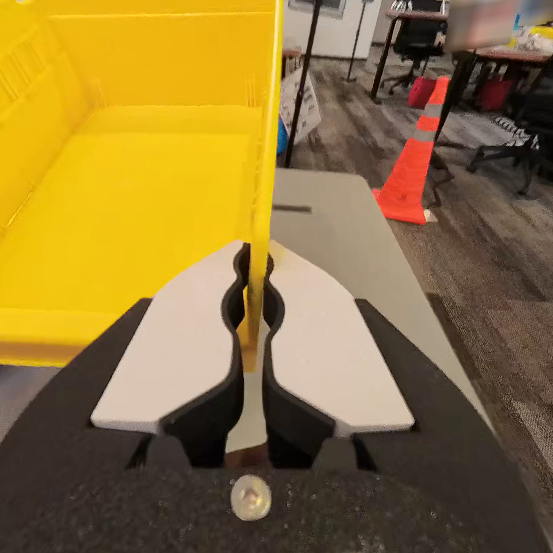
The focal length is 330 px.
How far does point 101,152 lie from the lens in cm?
28.3

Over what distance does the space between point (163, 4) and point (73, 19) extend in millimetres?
80

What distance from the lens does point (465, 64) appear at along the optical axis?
7.589 ft

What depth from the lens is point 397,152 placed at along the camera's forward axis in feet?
9.175

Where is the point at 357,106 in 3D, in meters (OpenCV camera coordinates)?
(0.890, -1.936, 3.797)

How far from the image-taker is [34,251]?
21.7cm

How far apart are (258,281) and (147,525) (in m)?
0.081

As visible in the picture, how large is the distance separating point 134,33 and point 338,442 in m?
0.349

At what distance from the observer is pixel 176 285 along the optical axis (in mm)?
97

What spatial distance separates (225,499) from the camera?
0.050 metres

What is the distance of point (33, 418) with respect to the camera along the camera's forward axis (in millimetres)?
61

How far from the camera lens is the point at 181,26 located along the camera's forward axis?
27.2 cm

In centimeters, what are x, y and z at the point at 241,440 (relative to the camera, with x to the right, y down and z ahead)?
(-3.3, 14.3, 28.7)

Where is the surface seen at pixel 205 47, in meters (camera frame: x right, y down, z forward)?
(-0.065, -0.203, 0.284)

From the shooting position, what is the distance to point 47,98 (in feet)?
0.892
